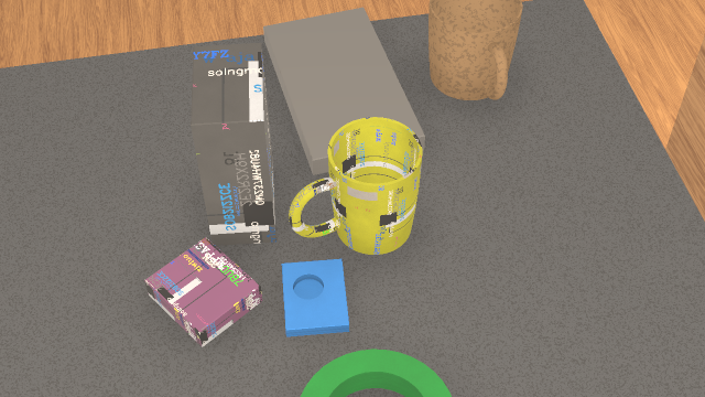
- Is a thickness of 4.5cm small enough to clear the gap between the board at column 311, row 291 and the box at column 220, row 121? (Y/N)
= N
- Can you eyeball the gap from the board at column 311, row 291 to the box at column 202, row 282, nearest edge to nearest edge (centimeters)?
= 1.7
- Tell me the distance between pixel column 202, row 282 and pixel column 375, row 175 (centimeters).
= 17.4
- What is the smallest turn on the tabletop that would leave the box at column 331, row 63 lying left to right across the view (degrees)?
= 74
